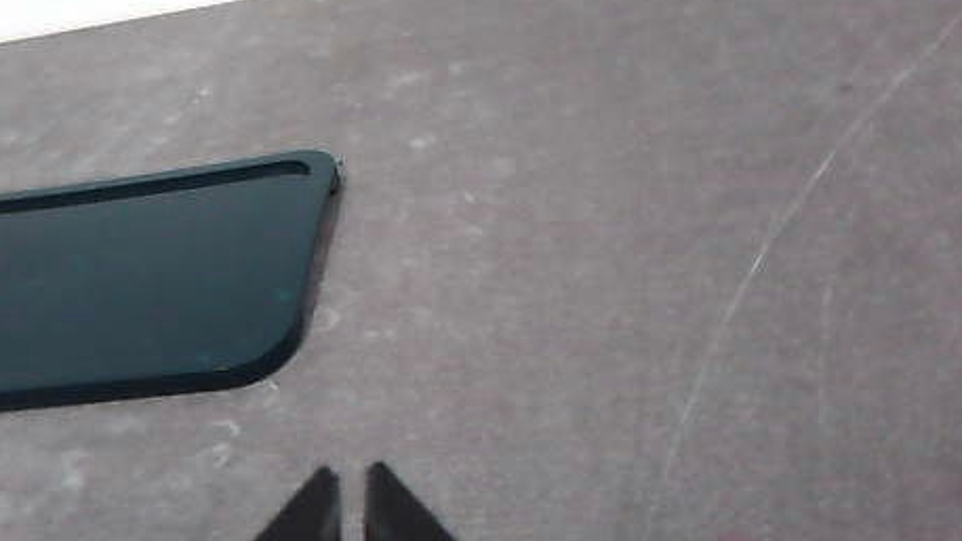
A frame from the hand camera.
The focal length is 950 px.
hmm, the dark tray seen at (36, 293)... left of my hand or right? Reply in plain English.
Left, as far as I can tell.
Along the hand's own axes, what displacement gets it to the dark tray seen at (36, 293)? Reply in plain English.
Shift 13.5 centimeters to the left, 8.7 centimeters down and 27.6 centimeters forward.
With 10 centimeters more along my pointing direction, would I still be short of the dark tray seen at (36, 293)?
yes
